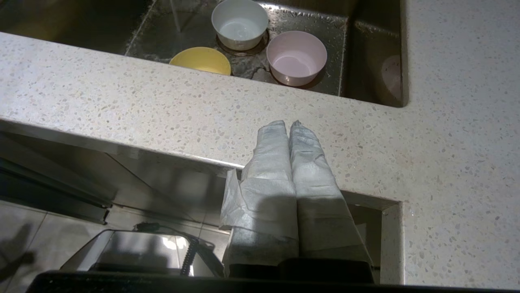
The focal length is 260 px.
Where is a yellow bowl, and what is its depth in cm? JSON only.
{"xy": [201, 58], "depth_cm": 52.4}
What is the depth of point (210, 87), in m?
0.273
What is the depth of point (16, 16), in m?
0.365
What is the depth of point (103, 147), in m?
0.260
